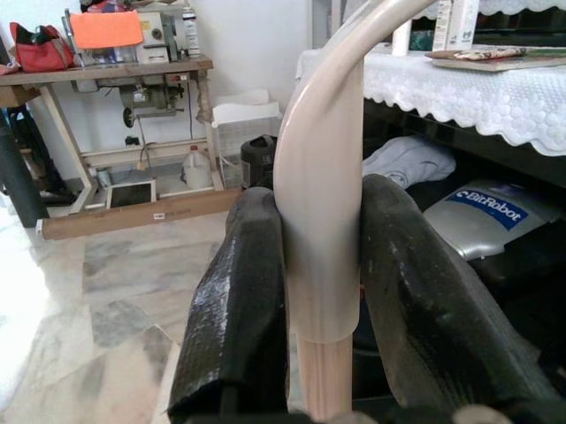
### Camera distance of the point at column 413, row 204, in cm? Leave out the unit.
8.1

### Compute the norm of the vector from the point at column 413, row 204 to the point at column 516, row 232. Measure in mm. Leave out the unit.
711

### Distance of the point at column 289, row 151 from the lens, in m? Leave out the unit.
0.075

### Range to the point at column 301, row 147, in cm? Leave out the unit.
7.4

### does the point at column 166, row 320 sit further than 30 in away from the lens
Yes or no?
yes

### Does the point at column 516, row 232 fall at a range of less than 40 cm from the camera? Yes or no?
no

